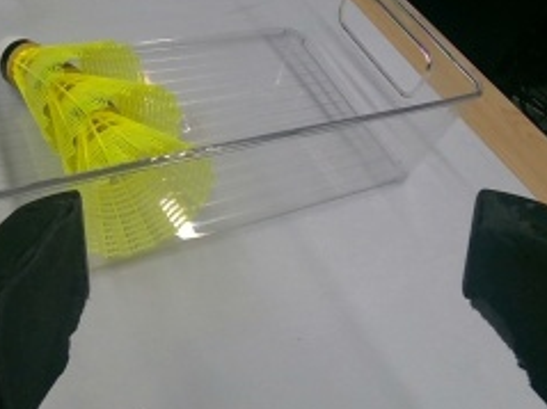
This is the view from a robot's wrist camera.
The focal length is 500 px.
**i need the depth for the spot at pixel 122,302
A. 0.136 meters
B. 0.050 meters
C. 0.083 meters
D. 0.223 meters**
D

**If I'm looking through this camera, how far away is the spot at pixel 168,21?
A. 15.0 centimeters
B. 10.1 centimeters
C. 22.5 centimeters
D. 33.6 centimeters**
D

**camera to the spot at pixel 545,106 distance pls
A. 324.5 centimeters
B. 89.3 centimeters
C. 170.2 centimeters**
C

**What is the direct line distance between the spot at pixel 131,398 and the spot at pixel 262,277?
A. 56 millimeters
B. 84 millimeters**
B

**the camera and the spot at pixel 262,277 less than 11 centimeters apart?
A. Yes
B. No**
B

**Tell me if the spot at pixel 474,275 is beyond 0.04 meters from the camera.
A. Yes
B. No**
A

